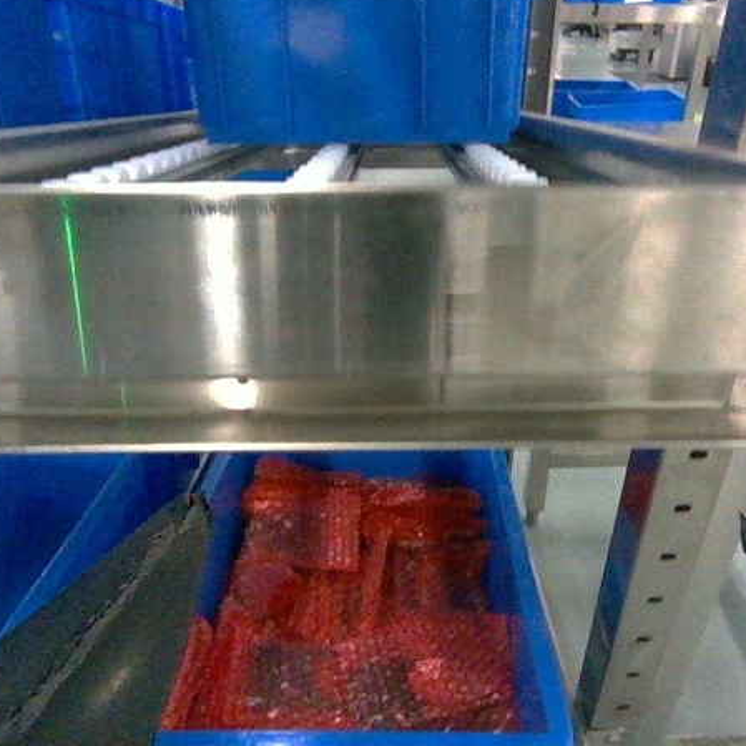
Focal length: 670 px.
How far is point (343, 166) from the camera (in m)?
0.565
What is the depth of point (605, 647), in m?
0.573
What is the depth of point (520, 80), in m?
0.633
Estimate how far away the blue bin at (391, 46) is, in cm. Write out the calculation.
True size ~ 31.4 cm
Edges: (193, 46), (524, 46)
Size in pixels = 524 - 193 = 331 px
Depth = focal length * true size / size in pixels = 670 * 31.4 / 331 = 63.6 cm
